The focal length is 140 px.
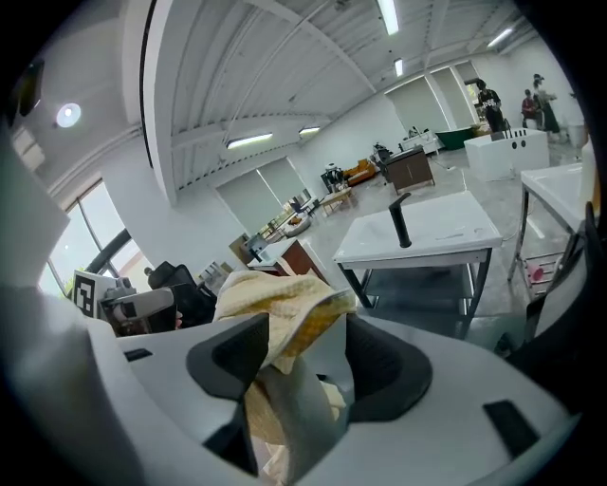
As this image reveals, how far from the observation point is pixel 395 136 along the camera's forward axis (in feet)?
11.801

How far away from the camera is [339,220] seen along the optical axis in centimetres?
329.4

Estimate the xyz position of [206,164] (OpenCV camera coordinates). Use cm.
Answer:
(-228.5, -185.6, 269.2)

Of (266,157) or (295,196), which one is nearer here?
(266,157)

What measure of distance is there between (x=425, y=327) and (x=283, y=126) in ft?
15.695

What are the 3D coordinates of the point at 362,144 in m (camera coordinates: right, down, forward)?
(2.094, -3.583, 4.325)

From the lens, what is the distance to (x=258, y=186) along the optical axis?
4429 millimetres

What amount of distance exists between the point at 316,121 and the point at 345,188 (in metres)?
2.431

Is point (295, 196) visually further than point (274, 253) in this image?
Yes

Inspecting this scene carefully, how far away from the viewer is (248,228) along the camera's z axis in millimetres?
4052

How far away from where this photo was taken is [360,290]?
83.9 centimetres

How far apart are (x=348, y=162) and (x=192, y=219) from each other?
556.3 centimetres

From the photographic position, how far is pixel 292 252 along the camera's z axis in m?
1.408

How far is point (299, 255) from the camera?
1.465 m

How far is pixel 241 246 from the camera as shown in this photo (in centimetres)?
363.0

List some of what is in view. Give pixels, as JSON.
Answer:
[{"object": "clothing", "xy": [275, 300]}]

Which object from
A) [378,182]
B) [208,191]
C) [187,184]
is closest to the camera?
[187,184]

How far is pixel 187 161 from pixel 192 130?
34.27 inches
